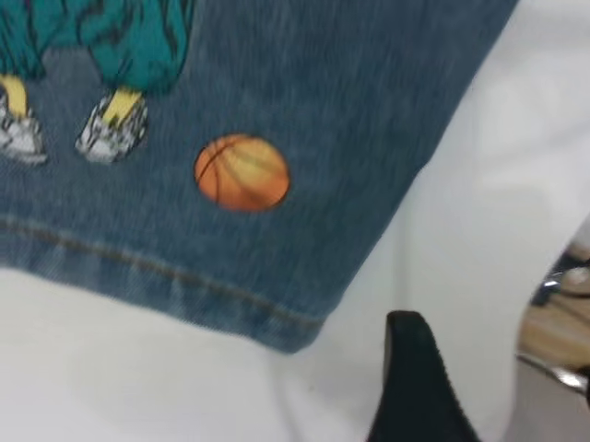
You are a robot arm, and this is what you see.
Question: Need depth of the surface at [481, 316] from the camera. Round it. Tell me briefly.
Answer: The surface at [481, 316] is at a depth of 8 inches.

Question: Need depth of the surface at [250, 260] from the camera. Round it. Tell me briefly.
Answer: The surface at [250, 260] is at a depth of 7 inches.

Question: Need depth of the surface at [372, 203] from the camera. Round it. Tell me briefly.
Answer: The surface at [372, 203] is at a depth of 7 inches.

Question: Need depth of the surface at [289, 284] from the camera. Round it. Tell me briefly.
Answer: The surface at [289, 284] is at a depth of 7 inches.

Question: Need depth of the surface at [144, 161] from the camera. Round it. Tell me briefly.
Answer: The surface at [144, 161] is at a depth of 7 inches.

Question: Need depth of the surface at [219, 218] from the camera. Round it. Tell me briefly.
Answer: The surface at [219, 218] is at a depth of 7 inches.

